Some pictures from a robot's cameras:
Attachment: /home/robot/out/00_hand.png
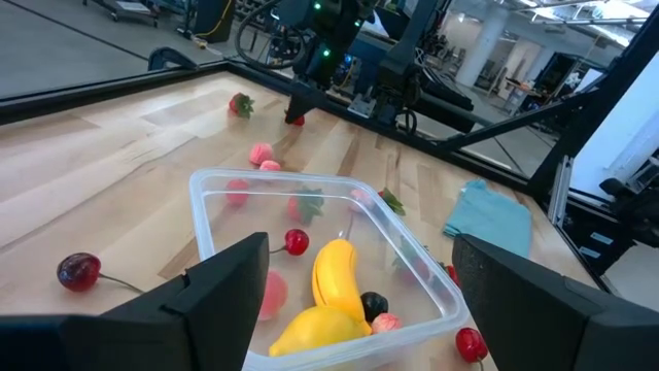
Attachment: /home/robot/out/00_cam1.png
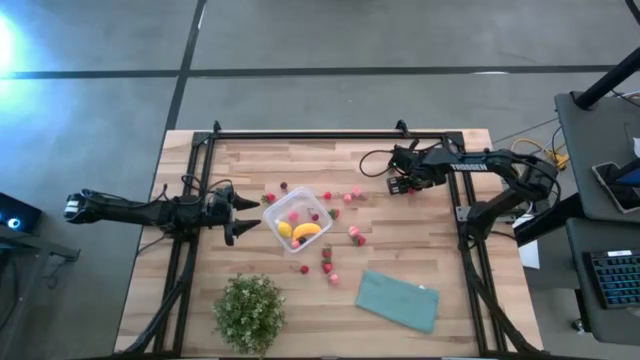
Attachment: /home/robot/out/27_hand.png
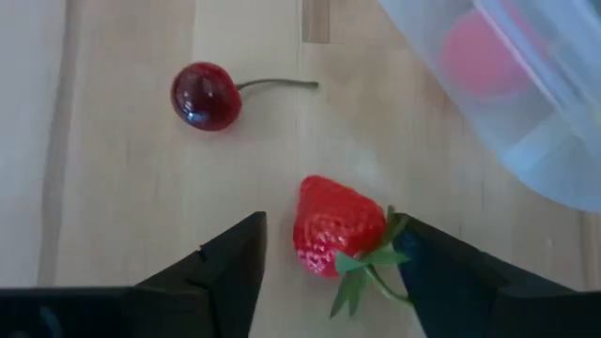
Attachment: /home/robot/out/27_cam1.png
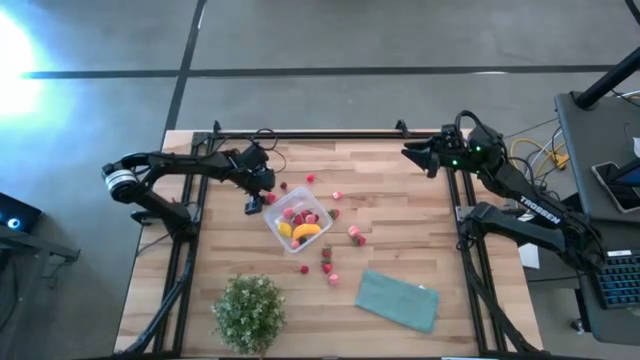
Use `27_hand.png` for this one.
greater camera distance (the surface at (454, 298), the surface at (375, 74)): the surface at (375, 74)
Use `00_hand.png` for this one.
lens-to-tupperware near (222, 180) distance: 0.264 metres
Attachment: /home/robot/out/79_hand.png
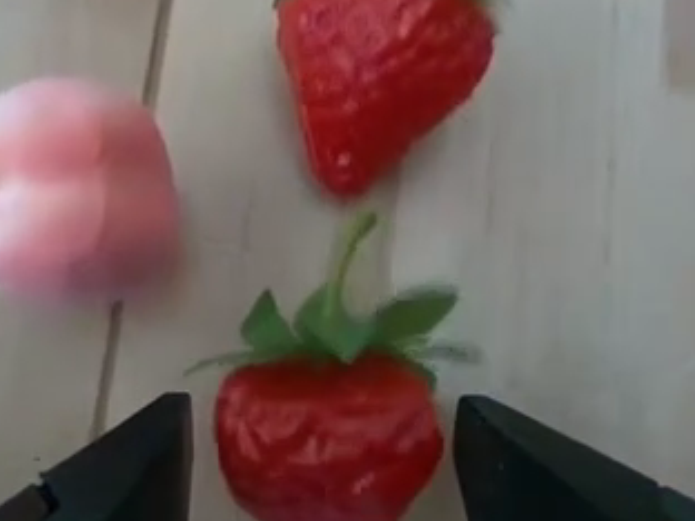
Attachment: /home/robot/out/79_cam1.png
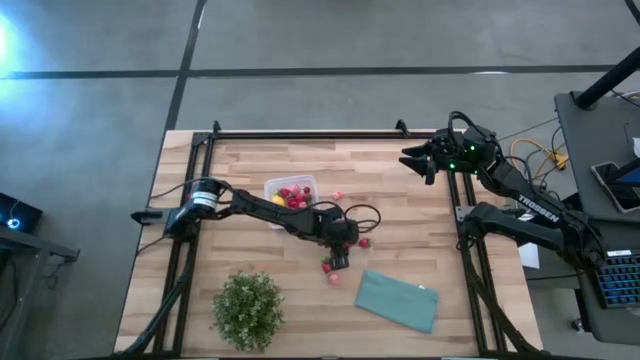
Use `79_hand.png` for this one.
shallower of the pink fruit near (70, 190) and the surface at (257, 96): the pink fruit near (70, 190)
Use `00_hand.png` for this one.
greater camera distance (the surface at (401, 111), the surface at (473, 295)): the surface at (401, 111)
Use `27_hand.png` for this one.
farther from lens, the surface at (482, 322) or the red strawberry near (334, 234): the red strawberry near (334, 234)
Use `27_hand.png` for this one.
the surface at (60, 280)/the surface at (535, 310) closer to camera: the surface at (535, 310)
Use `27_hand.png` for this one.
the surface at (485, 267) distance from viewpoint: 0.066 metres
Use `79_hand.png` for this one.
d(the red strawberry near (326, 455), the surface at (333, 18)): 0.061 metres
